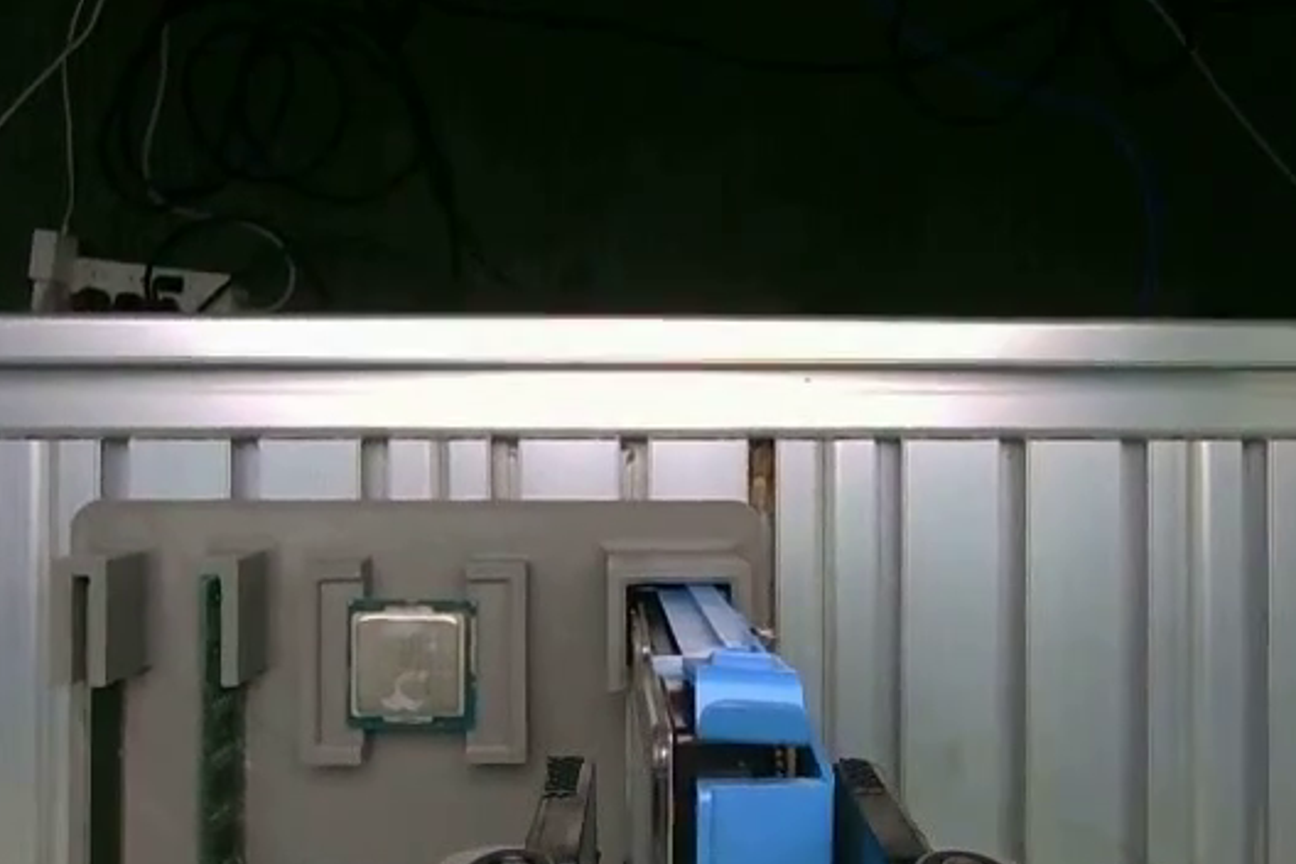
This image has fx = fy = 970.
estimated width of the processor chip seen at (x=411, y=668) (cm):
3
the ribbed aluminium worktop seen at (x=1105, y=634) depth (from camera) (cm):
30
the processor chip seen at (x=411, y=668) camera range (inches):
11
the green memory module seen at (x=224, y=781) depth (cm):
27
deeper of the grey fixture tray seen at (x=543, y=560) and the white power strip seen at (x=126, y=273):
white power strip
